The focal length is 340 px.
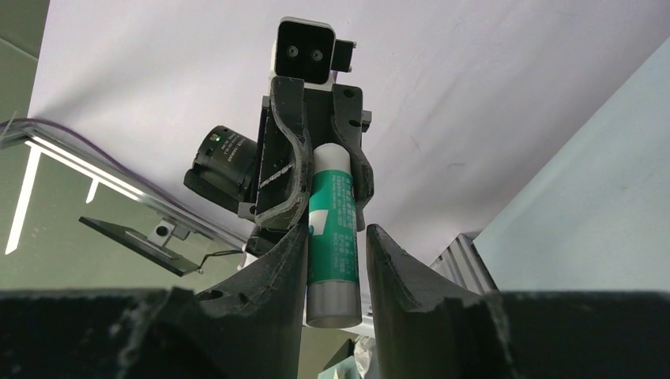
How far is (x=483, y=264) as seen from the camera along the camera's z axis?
2.126ft

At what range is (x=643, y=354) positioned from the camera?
0.100 feet

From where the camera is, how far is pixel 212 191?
302 mm

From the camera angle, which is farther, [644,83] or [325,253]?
[644,83]

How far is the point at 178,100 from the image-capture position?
0.666 meters

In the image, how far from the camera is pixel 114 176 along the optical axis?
28.36 inches

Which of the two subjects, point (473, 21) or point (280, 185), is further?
point (473, 21)

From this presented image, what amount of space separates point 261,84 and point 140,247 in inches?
15.20

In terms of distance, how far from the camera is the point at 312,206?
0.135 m

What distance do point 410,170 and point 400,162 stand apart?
0.028 metres

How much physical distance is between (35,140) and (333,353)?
0.918 meters

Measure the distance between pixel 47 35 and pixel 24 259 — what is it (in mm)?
757

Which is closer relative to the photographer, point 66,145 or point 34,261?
point 66,145

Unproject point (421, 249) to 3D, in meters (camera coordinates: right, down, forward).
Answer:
(0.193, 0.133, 0.780)

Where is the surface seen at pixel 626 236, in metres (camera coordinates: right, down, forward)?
(0.368, 0.058, 0.427)

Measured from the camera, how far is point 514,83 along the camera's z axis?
0.616 metres

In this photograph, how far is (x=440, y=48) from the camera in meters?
0.600
